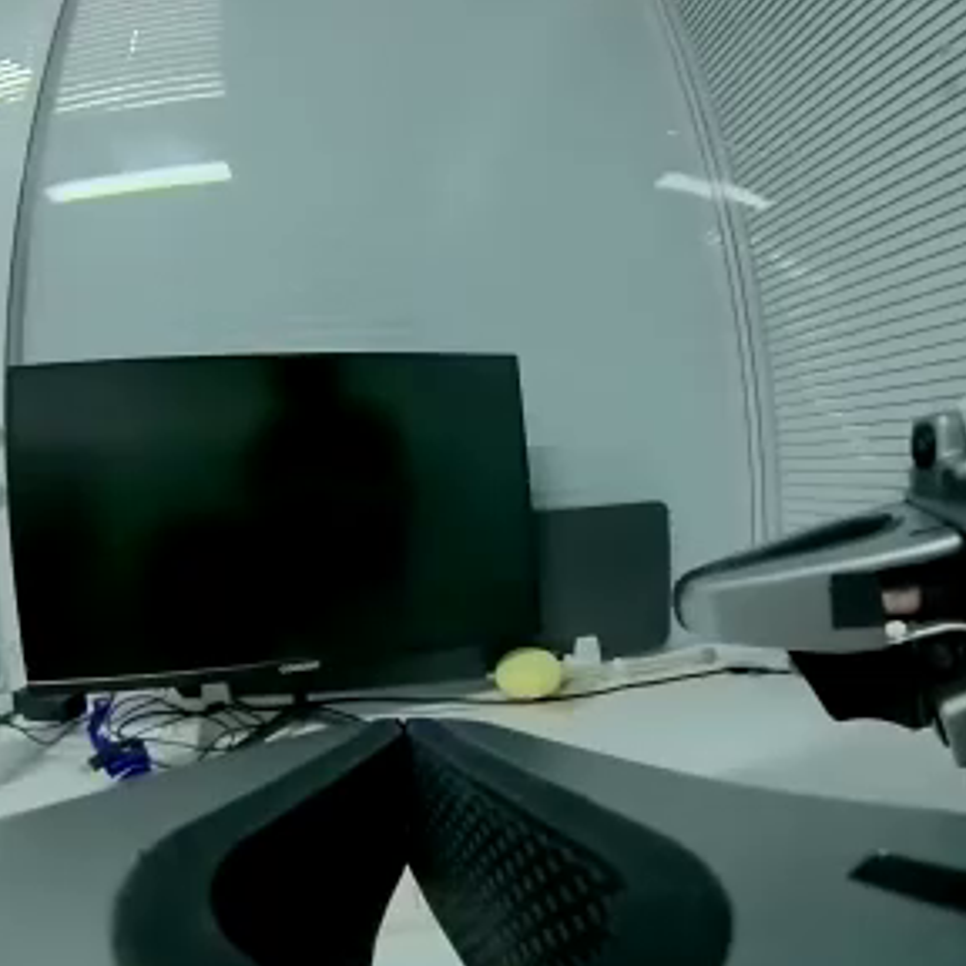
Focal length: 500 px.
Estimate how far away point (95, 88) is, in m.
0.75
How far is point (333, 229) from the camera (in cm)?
78.2
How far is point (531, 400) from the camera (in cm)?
80.4
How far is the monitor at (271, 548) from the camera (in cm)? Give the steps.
Physical size: about 36.3 cm
Edges: (268, 355), (274, 667)
Apparent size = sqrt((274 - 268)^2 + (667 - 355)^2) = 312 px
Distance from the camera = focal length * physical size / apparent size = 500 * 36.3 / 312 = 58.2 cm
